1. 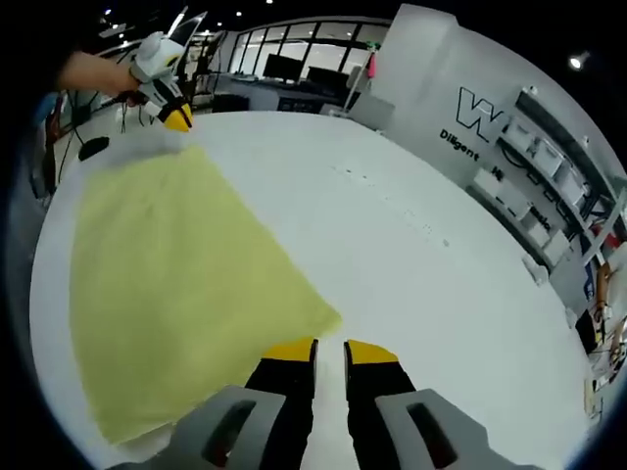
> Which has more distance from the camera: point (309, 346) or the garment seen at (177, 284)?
the garment seen at (177, 284)
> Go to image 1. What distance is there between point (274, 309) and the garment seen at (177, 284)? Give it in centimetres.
9 centimetres
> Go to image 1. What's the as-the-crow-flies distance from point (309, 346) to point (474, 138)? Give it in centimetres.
260 centimetres
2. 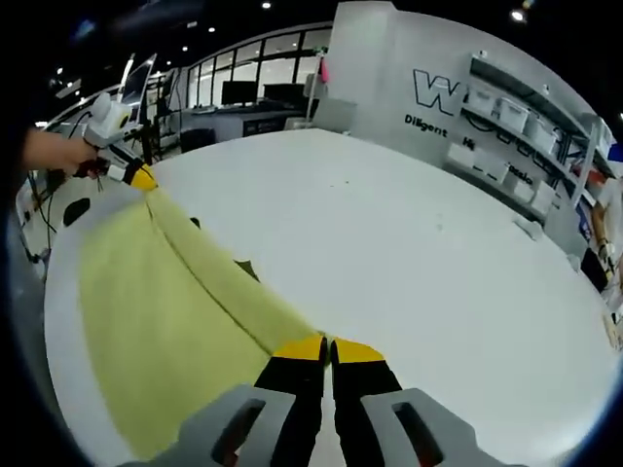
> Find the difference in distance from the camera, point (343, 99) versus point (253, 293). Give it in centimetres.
186 centimetres
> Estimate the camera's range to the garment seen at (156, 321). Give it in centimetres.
13 centimetres
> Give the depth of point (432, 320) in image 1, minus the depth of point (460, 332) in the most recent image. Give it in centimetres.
3 centimetres
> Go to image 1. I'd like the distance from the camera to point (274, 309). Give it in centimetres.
15 centimetres
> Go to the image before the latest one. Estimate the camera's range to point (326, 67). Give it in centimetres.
268 centimetres
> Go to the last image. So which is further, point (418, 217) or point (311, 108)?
point (311, 108)
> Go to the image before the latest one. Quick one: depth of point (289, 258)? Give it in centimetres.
19 centimetres
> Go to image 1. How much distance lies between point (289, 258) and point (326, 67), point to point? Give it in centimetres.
402 centimetres
